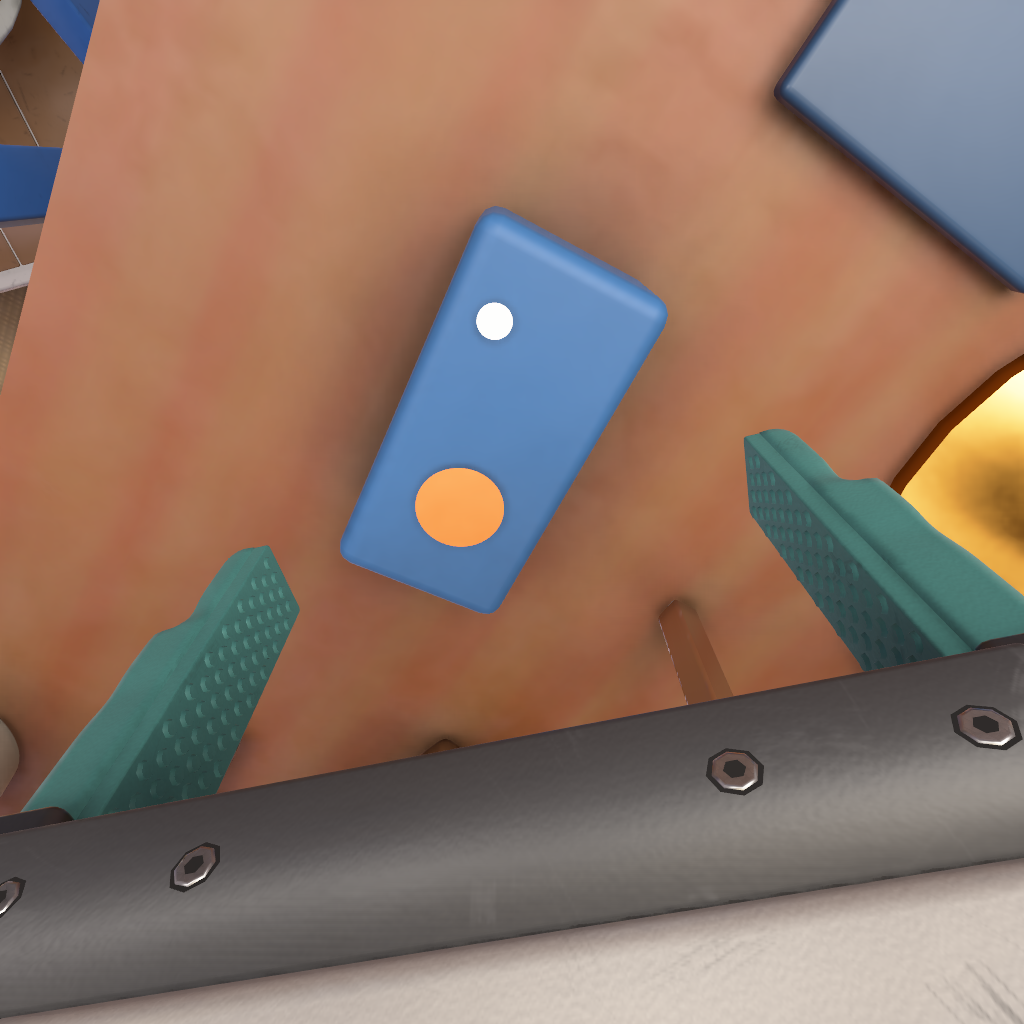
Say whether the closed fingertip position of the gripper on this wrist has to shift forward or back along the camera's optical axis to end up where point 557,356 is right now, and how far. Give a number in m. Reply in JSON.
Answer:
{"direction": "forward", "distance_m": 0.032}

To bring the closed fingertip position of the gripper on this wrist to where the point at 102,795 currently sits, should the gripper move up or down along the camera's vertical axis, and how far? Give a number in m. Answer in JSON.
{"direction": "down", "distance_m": 0.036}

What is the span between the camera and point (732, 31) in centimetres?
18.6

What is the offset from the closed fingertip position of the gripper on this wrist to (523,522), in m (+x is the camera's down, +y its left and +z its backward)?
(0.000, -0.005, -0.056)

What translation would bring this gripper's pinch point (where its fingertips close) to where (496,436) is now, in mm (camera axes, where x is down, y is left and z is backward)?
(-27, 4, -43)

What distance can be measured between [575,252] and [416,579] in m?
0.114

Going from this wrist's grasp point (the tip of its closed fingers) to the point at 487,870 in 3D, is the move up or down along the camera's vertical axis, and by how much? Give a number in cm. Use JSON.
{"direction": "down", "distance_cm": 2.6}

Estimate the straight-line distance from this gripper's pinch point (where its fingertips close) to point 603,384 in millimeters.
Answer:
61

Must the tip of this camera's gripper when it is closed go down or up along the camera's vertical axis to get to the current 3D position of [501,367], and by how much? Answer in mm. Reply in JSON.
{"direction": "up", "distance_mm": 45}

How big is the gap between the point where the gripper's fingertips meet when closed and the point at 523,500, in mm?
54

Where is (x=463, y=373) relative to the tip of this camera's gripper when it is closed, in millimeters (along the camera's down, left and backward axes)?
(-44, 13, -34)

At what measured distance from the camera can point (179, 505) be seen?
25.5 centimetres

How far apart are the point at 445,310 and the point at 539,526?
0.240 feet

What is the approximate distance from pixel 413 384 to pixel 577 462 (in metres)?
0.055

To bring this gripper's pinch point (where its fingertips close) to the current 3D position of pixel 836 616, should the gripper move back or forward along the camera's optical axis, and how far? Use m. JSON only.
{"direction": "back", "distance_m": 0.042}

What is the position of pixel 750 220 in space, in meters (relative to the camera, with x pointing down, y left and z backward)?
(-0.094, -0.077, -0.210)

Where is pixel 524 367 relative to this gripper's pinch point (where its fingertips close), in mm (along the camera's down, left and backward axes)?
(-45, -5, -33)

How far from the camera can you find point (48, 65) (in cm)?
65.7

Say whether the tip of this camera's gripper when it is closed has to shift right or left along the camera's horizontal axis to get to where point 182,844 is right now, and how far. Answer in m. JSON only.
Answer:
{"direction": "left", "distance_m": 0.031}

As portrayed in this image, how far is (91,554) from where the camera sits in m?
0.265
